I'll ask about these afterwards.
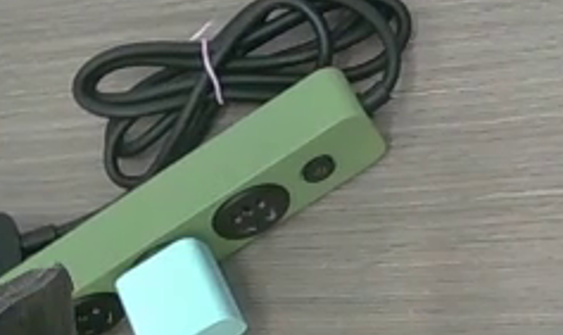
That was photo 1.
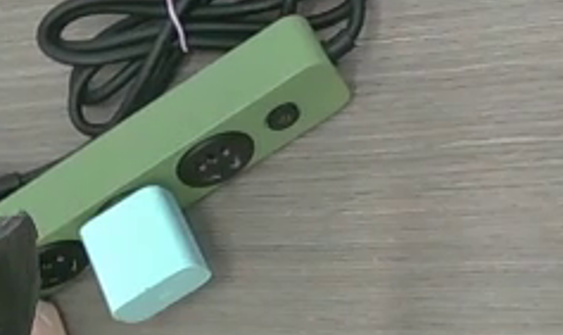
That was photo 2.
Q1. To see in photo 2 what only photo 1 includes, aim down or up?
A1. Up.

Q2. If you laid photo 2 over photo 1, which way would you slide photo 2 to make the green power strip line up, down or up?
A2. Down.

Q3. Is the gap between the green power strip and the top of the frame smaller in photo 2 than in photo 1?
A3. Yes.

